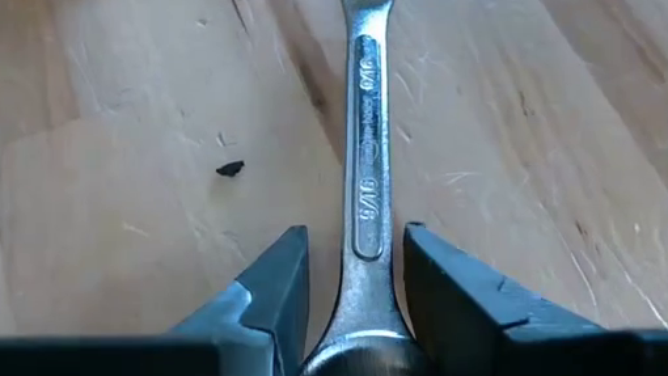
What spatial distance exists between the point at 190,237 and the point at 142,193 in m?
0.018

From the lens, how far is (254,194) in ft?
0.379

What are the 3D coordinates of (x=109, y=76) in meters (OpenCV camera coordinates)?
(-0.066, -0.033, 0.121)

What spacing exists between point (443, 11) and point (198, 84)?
0.082m

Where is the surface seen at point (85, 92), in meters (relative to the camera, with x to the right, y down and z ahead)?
(-0.072, -0.028, 0.118)

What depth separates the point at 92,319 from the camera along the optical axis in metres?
0.103

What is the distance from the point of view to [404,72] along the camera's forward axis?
0.427 ft

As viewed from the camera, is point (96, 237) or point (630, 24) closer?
point (96, 237)

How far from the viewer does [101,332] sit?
102 mm

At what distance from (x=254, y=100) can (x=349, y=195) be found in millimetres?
44

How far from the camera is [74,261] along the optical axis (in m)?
0.106

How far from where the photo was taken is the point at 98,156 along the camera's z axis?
0.114m

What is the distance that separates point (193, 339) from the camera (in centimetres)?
3.6

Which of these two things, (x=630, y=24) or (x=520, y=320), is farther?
(x=630, y=24)

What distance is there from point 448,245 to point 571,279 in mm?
48

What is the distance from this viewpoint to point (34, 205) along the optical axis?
109mm

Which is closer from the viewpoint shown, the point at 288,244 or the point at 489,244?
the point at 288,244
